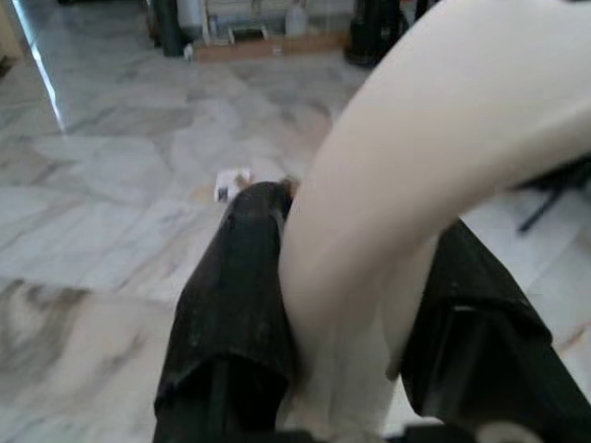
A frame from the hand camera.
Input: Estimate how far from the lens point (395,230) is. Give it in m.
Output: 0.067 m
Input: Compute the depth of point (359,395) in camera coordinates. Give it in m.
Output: 0.074 m
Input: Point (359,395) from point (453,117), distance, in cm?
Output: 5.0 cm
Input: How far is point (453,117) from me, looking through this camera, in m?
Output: 0.061 m
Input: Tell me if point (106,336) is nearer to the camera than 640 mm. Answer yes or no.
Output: no
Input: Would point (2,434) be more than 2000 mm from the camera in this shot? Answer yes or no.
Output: no
